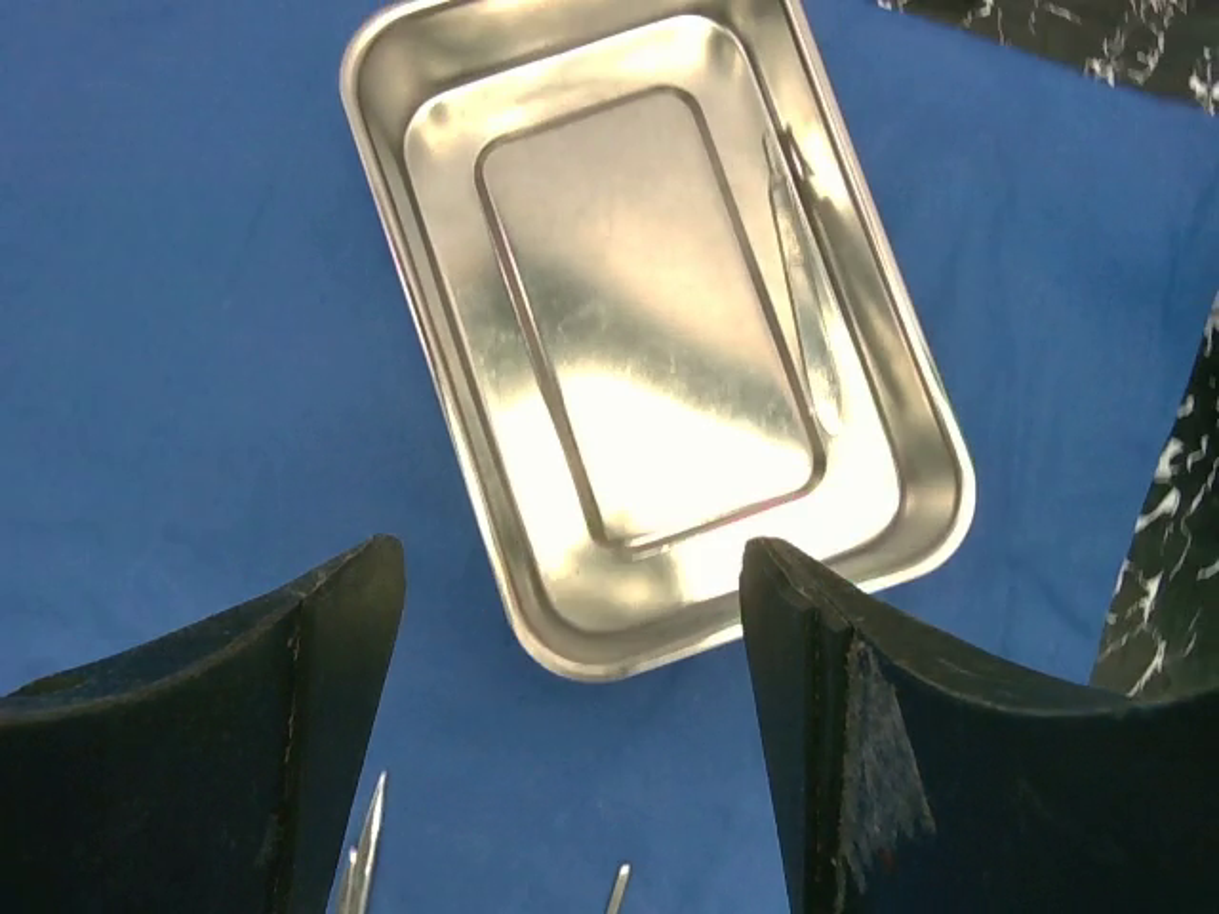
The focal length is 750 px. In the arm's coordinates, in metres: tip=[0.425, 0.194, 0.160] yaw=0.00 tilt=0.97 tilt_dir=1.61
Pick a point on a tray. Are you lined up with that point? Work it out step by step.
Tray: at (682, 370)
Where the gripper would land, going straight down: (599, 541)
Error right in the image ~ 0.032 m
Error up in the image ~ 0.066 m
Image right, in the arm's axes = (cos(yaw), sin(yaw)) = (cos(0.00), sin(0.00)) = (1.000, 0.000)
Image up, in the arm's axes = (-sin(yaw), cos(yaw)) = (0.000, 1.000)
Move = error right * image right + error up * image up = 0.032 * (1.000, 0.000) + 0.066 * (0.000, 1.000) = (0.032, 0.066) m
Goal = tip + move = (0.425, 0.194) + (0.032, 0.066) = (0.457, 0.260) m
Distance to move = sqrt(0.032**2 + 0.066**2) = 0.073 m
Lined up (within 0.02 m)? 0.073 >= 0.02, so no
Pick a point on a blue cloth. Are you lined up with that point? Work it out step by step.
Blue cloth: at (221, 414)
Where the gripper would land, going straight down: (599, 541)
Error right in the image ~ -0.147 m
Error up in the image ~ 0.049 m
Image right, in the arm's axes = (cos(yaw), sin(yaw)) = (cos(0.00), sin(0.00)) = (1.000, 0.000)
Image up, in the arm's axes = (-sin(yaw), cos(yaw)) = (0.000, 1.000)
Move = error right * image right + error up * image up = -0.147 * (1.000, 0.000) + 0.049 * (0.000, 1.000) = (-0.147, 0.049) m
Goal = tip + move = (0.425, 0.194) + (-0.147, 0.049) = (0.278, 0.243) m
Distance to move = sqrt((-0.147)**2 + 0.049**2) = 0.155 m
Lined up (within 0.02 m)? 0.155 >= 0.02, so no
